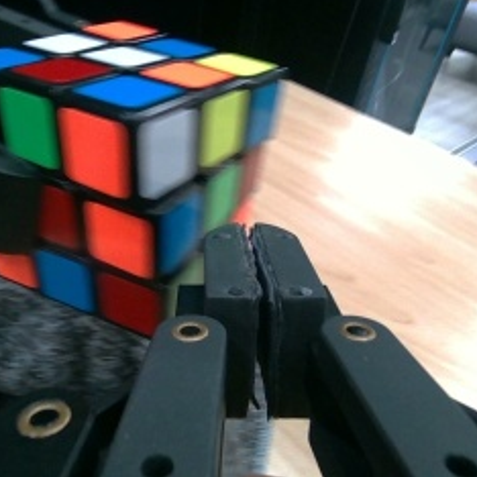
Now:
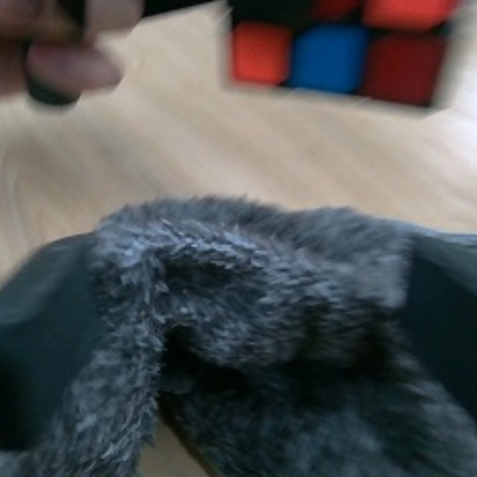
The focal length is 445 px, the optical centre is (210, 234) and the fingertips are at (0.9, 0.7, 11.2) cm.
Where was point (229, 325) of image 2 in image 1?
[16, 357]
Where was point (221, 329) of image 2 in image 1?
[9, 361]
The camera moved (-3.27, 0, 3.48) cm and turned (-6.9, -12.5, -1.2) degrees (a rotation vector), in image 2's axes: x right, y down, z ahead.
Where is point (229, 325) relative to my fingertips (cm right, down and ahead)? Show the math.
In image 1: (16, 357)
Lens distortion: small
With the camera's turn undone = (16, 357) rotated by (6.9, 12.5, 1.2) degrees = (125, 292)
Shift in x = 125 - 229 = -104 px
Pixels from centre = 125 - 210 = -85 px
Depth = (focal length × move right - pixels from centre × move ahead) / shift = (445 × (-3.27) - (-85) × 3.48) / (-104) = (-1455.15 - (-295.8)) / (-104) = -1159.35 / (-104) = 11.1 cm
Right of the camera = (x - centre x) × depth / focal length = (229 - 210) × 11.1 / 445 = 0.5 cm
Down from the camera = (y - centre y) × depth / focal length = (325 - 234) × 11.1 / 445 = 2.3 cm
From the fingertips = (right, down, depth) - fingertips = (0.5, 2.3, 11.1) - (0.9, 0.7, 11.2) = (-0.4, 1.6, -0.1) cm
Between the fingers? maybe
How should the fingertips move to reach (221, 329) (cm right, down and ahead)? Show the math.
In image 1: (9, 361)
Lens distortion: small
With the camera's turn undone = (9, 361) rotated by (6.9, 12.5, 1.2) degrees = (119, 295)
Shift in x = 119 - 221 = -102 px
Pixels from centre = 119 - 210 = -91 px
Depth = (focal length × move right - pixels from centre × move ahead) / shift = (445 × (-3.27) - (-91) × 3.48) / (-102) = (-1455.15 - (-316.68)) / (-102) = -1138.47 / (-102) = 11.2 cm
Right of the camera = (x - centre x) × depth / focal length = (221 - 210) × 11.2 / 445 = 0.3 cm
Down from the camera = (y - centre y) × depth / focal length = (329 - 234) × 11.2 / 445 = 2.4 cm
From the fingertips = (right, down, depth) - fingertips = (0.3, 2.4, 11.2) - (0.9, 0.7, 11.2) = (-0.6, 1.7, 0.0) cm
Between the fingers? maybe
